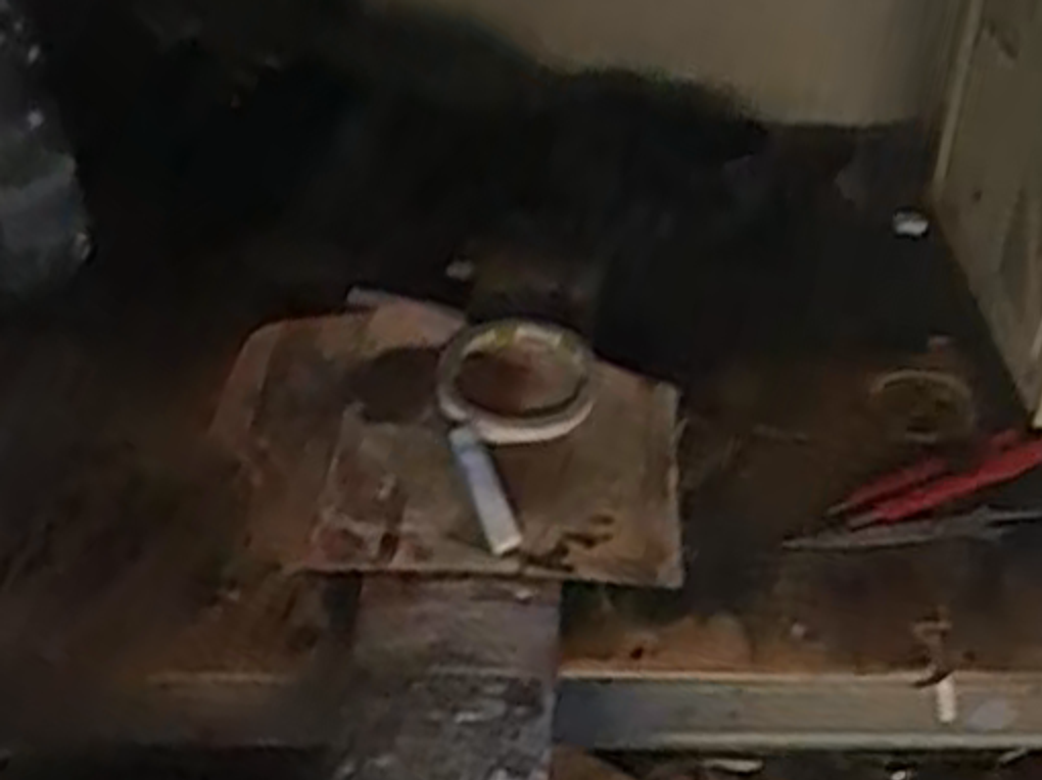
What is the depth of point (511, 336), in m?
0.735
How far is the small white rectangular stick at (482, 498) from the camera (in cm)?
68.7
